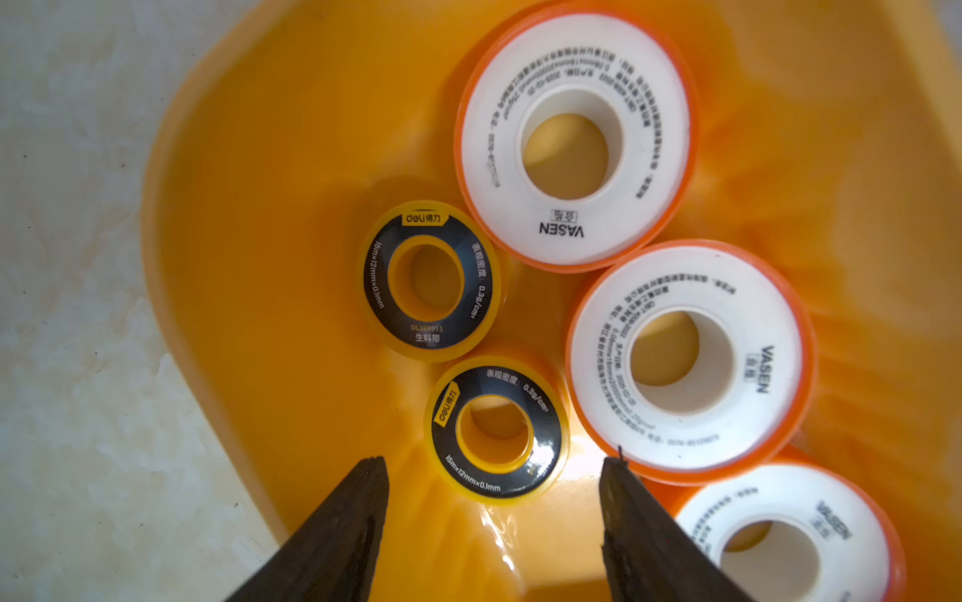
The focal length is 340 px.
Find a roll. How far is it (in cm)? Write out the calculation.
Pixel: (576, 59)
Endpoints: (459, 108), (690, 171)
Size in pixels = √((690 - 459)² + (171 - 108)²) = 239 px
Actual size ≈ 6.9 cm
Distance from the camera = focal length · actual size / size in pixels = 340 · 6.9 / 239 = 9.8 cm
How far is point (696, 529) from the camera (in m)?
0.11
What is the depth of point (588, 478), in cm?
13.5
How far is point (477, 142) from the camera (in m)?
0.10
